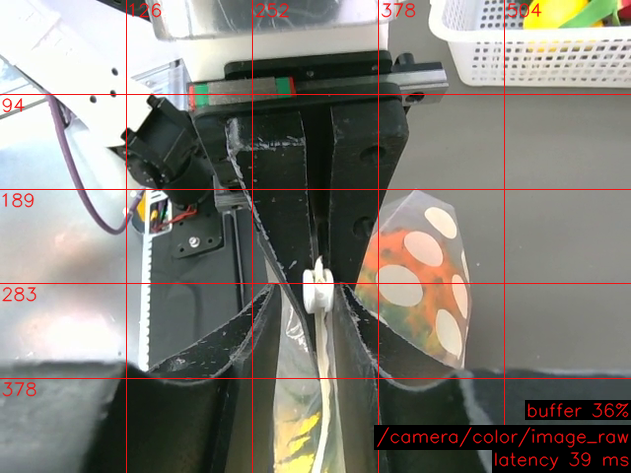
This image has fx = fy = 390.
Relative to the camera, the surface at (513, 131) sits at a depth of 17.7 inches.
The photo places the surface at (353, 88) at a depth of 4.3 inches.
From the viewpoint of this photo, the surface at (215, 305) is 17.8 inches away.
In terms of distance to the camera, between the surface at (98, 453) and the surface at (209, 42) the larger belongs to the surface at (209, 42).
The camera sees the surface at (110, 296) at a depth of 19.9 inches.
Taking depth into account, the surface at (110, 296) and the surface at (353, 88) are 19.6 inches apart.
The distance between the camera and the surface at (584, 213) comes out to 15.3 inches.
